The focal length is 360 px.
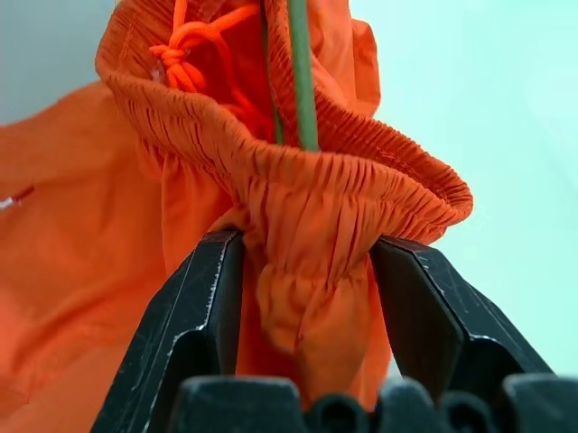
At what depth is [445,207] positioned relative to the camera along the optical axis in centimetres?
9.8

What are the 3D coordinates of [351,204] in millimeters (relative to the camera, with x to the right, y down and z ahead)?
(15, -3, 81)

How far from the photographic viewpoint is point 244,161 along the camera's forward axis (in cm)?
7.8

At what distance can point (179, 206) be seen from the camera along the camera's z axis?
0.404 ft

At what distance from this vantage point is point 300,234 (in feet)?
0.264

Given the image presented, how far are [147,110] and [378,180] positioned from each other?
0.070 m

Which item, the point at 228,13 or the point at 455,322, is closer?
the point at 455,322

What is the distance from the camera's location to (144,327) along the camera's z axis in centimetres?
6.2

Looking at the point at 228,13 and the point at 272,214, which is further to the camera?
the point at 228,13

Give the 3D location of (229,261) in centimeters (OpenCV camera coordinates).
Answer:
(-1.2, 1.0, 7.7)

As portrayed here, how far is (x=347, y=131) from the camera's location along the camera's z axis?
0.102m

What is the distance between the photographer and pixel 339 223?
0.080 metres

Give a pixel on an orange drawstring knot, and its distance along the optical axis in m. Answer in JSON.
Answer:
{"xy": [180, 50], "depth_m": 0.121}

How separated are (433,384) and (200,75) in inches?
4.49

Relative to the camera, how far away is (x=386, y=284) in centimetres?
8.9

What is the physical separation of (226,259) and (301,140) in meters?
0.036
